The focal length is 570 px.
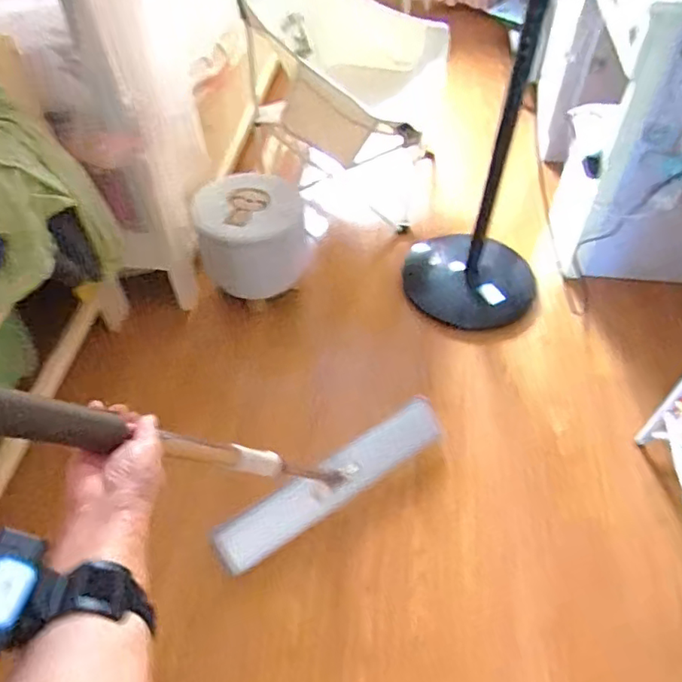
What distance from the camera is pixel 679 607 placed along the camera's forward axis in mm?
1104

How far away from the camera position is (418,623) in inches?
41.40

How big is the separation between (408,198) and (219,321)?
3.325 ft

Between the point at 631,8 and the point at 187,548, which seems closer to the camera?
the point at 187,548

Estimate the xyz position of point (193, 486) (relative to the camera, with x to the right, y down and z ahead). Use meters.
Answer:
(-0.315, 0.312, 1.213)

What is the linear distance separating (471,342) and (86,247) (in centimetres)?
94.2

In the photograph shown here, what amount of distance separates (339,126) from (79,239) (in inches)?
28.97

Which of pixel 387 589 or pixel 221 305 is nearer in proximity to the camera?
pixel 387 589

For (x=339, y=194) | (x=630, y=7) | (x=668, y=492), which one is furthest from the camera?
(x=339, y=194)

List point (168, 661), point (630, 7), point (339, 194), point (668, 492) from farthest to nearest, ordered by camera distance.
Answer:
point (339, 194)
point (630, 7)
point (668, 492)
point (168, 661)

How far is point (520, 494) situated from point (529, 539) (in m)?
0.10

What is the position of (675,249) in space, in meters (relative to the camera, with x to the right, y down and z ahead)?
(0.856, -0.234, 1.451)

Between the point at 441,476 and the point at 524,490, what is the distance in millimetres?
226

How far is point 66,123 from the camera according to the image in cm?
114.5

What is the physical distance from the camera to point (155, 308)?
59.00 inches

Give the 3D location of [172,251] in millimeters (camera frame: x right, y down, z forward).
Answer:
(-451, -240, 1515)

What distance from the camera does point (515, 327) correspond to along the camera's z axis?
1496 millimetres

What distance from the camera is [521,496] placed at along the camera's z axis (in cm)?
125.0

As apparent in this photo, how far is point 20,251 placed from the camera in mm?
1001

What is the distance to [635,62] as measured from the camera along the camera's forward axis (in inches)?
47.49

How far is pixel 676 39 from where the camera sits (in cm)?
115.9

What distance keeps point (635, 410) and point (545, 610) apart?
20.39 inches

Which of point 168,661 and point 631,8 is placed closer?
point 168,661
